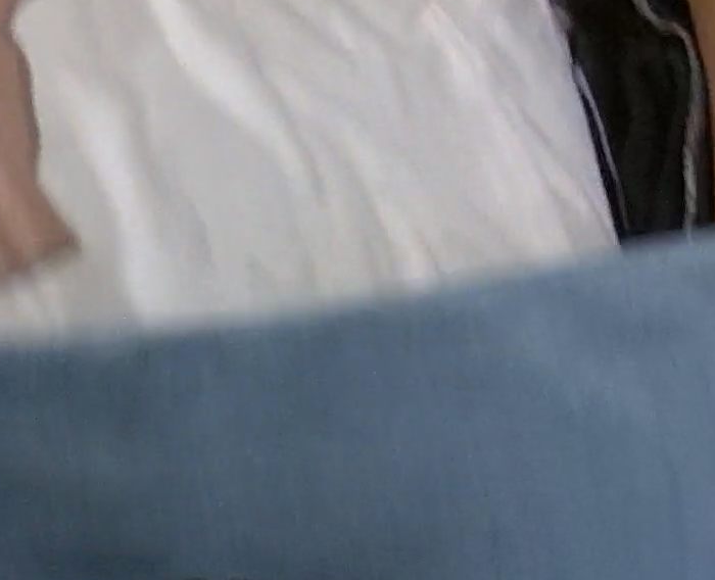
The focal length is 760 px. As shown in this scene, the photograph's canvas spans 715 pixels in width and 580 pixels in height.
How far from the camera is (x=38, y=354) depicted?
5.35 inches

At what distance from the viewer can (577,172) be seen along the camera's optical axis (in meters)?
0.421

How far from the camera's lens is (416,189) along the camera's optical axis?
0.305 m

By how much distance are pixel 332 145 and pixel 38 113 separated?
0.120 metres

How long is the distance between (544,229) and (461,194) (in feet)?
0.227

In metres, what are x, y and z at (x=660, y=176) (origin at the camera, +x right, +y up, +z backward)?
(0.198, 0.078, -0.455)

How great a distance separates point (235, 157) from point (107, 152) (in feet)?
0.163

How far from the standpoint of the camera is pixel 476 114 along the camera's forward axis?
36.8 cm

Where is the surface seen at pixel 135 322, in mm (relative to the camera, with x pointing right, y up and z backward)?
(-55, -7, -179)

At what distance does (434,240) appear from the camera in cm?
30.1

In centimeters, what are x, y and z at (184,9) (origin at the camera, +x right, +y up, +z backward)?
(-5.5, 9.8, -24.0)

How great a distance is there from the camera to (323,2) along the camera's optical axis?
1.018 feet

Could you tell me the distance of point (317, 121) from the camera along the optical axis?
0.892 feet

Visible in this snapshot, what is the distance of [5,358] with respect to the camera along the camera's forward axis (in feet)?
0.433

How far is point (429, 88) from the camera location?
13.65 inches
